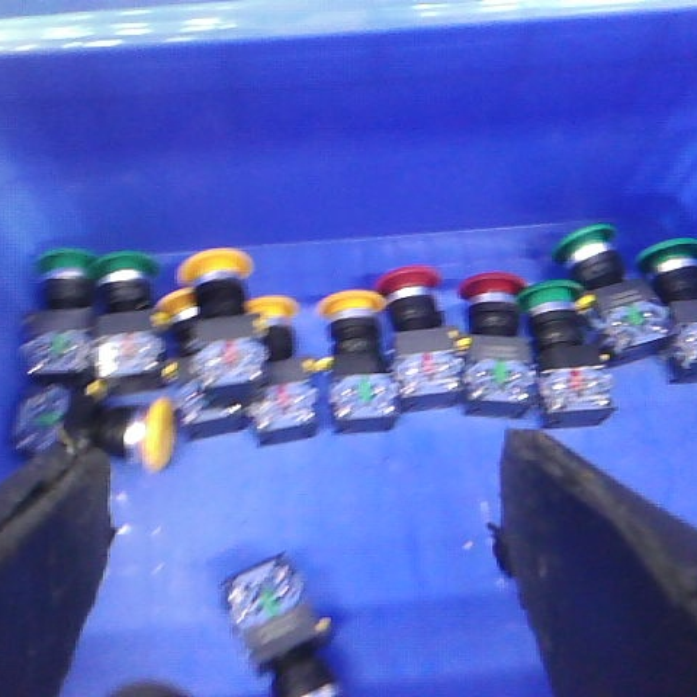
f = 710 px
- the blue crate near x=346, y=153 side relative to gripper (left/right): right
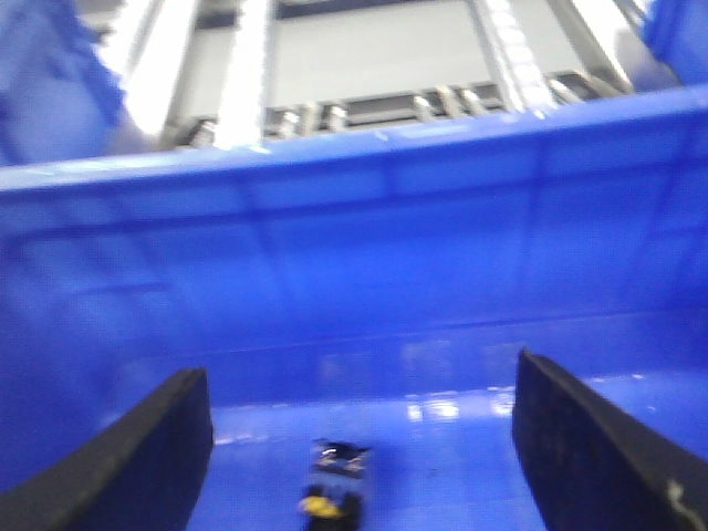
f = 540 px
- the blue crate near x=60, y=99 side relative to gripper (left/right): left
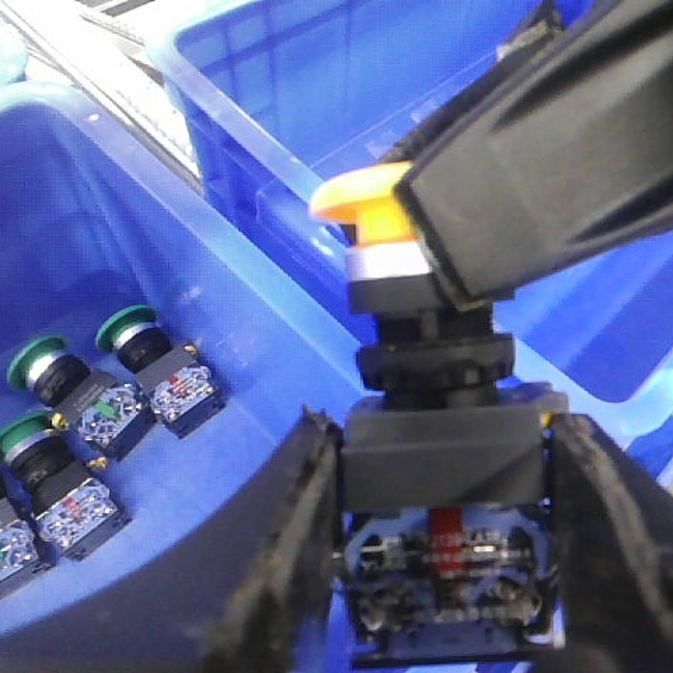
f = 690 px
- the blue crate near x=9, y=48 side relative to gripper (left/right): left
